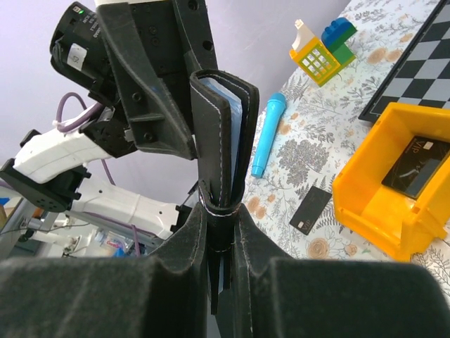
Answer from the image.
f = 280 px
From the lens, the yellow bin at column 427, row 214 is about 291 millimetres away.
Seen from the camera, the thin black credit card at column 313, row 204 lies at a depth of 503 millimetres.
